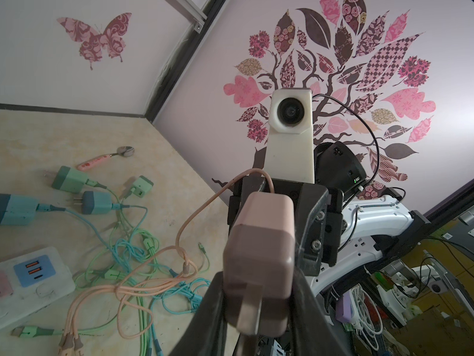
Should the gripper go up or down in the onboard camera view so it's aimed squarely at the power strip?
down

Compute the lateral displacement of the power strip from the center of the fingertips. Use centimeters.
left by 30.9 cm

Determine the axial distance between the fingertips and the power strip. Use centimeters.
10.6 cm

